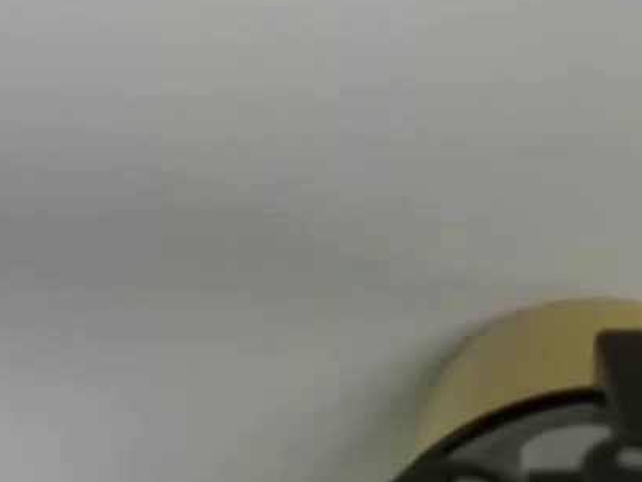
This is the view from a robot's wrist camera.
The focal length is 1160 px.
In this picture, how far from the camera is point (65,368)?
I'd say 269mm.
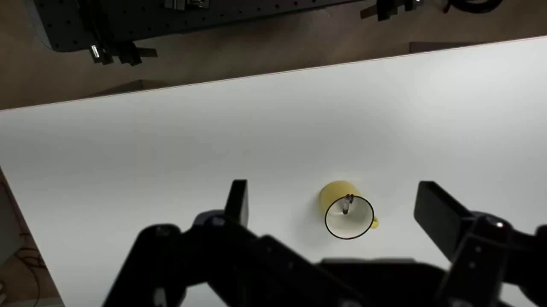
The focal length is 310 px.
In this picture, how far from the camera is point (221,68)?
I'd say 1302mm.
